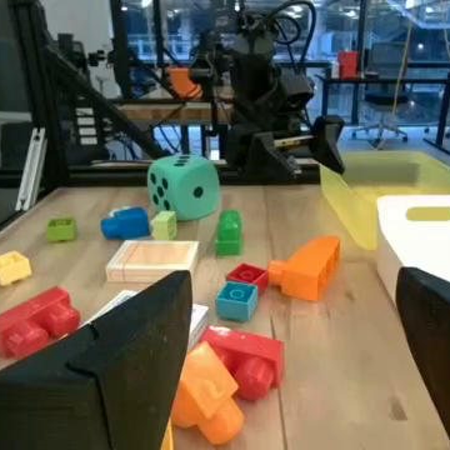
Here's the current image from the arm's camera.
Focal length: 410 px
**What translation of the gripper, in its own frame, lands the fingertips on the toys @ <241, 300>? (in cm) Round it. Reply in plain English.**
The move that takes the tool tip to the toys @ <241, 300>, in its own frame, is 3 cm left, 15 cm down and 23 cm forward.

